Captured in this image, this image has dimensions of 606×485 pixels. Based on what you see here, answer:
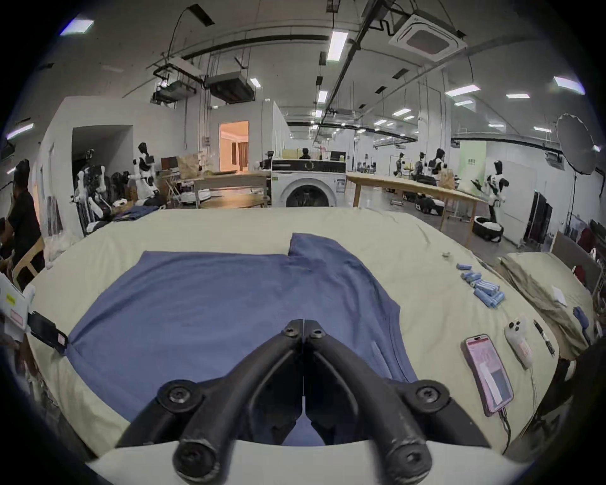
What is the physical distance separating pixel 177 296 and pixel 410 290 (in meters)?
0.507

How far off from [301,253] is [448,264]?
474mm

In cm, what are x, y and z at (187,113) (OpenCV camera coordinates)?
(-379.2, -425.6, 407.3)

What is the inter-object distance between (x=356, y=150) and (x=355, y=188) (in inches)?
258.13

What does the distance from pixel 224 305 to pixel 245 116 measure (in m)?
6.613

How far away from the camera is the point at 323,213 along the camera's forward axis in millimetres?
864

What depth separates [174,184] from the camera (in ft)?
11.533

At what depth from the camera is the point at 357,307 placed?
306 mm

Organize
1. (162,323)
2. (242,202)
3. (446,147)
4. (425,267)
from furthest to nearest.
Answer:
(446,147) → (242,202) → (425,267) → (162,323)

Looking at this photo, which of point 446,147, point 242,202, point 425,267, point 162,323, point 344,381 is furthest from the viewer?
point 446,147

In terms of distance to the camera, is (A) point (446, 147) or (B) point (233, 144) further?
(B) point (233, 144)

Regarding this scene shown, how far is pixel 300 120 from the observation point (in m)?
6.893

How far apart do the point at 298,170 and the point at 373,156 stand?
689.6 centimetres

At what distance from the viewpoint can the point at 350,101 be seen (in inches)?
253.88

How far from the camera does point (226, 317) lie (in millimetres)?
279

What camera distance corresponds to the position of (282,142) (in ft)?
22.315

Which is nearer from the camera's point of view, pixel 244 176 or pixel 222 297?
pixel 222 297

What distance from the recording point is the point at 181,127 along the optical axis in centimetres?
424.3

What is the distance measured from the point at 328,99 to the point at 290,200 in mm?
7666

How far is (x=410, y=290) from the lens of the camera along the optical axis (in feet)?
1.160

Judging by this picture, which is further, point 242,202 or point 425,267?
point 242,202

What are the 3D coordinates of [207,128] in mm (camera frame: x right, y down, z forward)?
(-3313, -3955, 4824)

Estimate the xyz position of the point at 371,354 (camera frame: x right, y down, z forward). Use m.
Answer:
(0.101, 0.164, 0.218)
